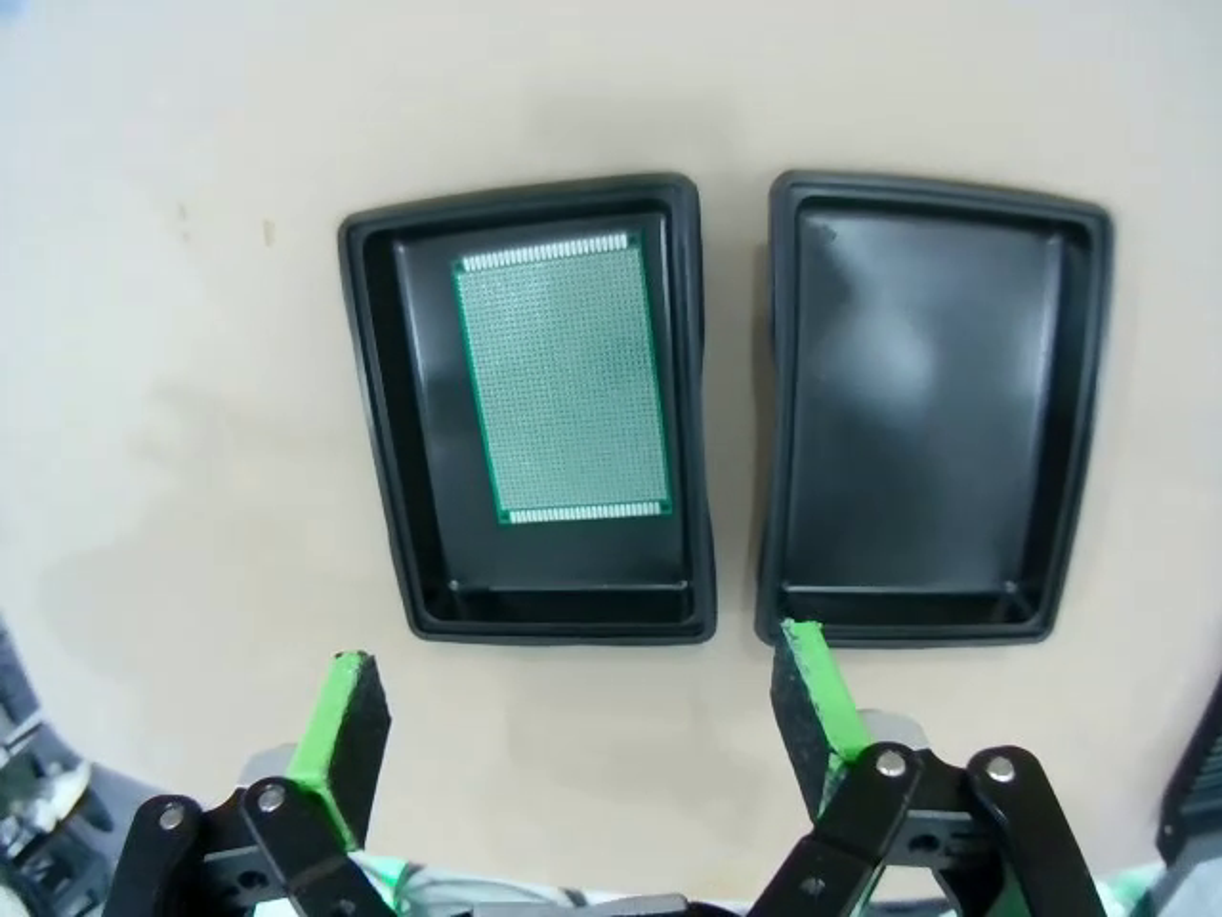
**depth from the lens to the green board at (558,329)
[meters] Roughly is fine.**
It's roughly 0.28 meters from the lens.

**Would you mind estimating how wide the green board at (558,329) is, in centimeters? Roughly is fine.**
8 centimeters wide.

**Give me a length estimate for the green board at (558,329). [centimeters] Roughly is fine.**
Roughly 12 centimeters at its longest.

